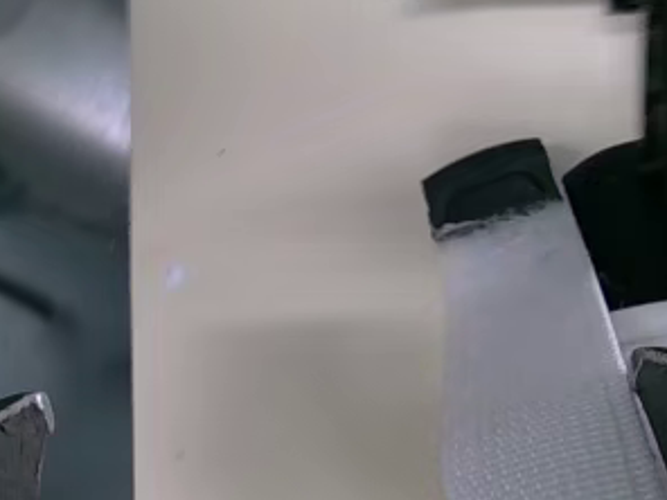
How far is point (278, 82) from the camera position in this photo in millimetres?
185

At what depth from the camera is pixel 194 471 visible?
15.9cm

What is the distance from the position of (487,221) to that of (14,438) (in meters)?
0.075

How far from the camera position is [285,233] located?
0.572 ft

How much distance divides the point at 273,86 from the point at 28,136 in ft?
0.626

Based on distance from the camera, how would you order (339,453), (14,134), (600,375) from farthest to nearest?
(14,134)
(339,453)
(600,375)

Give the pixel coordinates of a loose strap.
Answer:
(514, 372)

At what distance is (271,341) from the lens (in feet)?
0.547

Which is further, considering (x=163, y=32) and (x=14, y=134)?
(x=14, y=134)

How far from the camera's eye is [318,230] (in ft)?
0.569

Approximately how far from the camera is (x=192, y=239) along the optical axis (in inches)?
6.92

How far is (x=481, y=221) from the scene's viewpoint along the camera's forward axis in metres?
0.136

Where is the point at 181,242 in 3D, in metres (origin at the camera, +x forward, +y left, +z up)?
(0.176, 0.030, 0.001)

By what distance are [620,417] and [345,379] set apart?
6.8 cm

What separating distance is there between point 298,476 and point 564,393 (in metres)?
0.064

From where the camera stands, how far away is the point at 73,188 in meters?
0.366

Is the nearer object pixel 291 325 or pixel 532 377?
pixel 532 377

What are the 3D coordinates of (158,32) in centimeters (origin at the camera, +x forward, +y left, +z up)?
(19.1, 3.7, 4.6)
